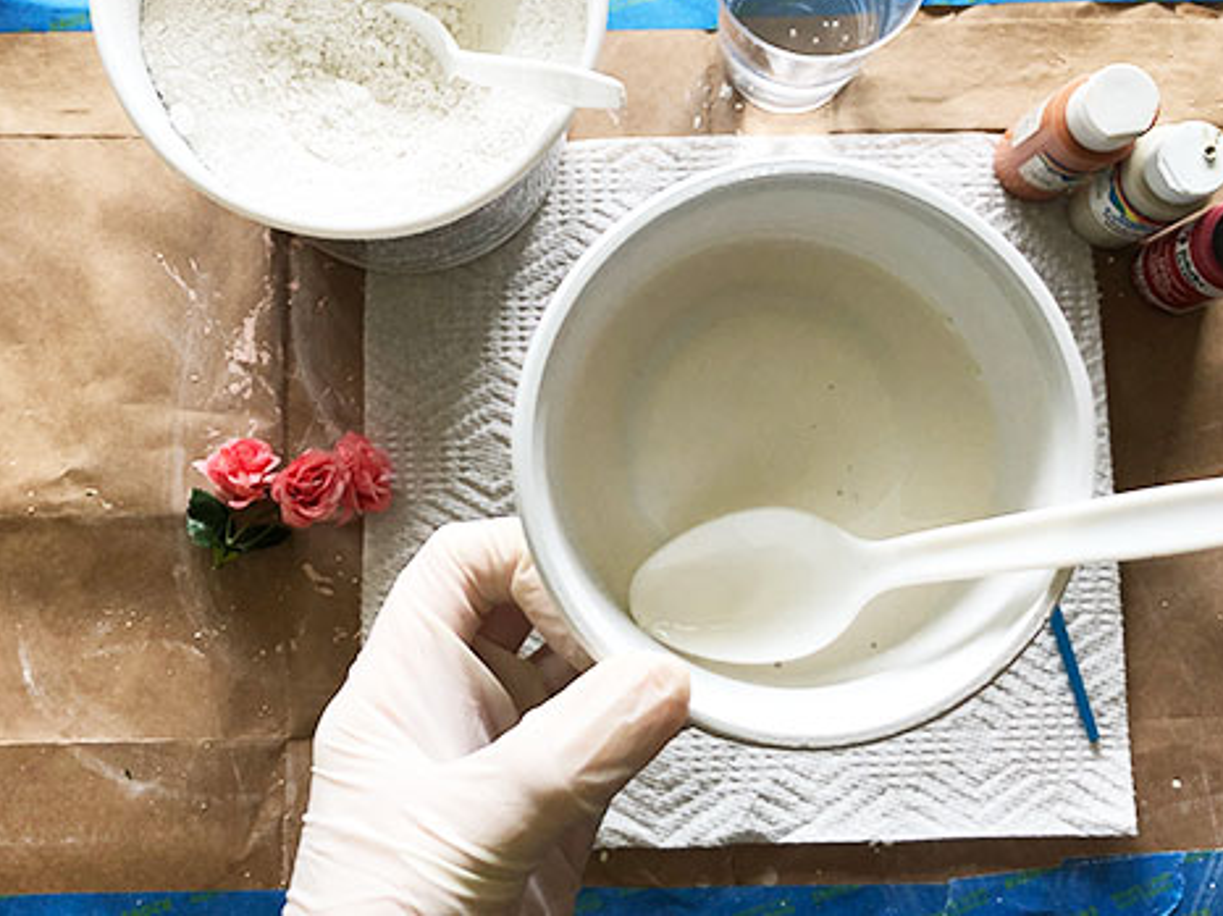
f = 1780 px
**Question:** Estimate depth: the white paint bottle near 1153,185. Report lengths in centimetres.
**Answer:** 56.7 cm.

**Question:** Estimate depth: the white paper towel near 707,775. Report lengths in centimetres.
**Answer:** 58.5 cm.

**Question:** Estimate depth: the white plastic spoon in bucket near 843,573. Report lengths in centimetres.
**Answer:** 49.1 cm.

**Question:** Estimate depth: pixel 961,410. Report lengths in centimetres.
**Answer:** 50.7 cm.

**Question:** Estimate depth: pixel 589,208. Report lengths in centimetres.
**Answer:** 60.3 cm.

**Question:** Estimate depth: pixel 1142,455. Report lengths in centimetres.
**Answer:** 61.1 cm.

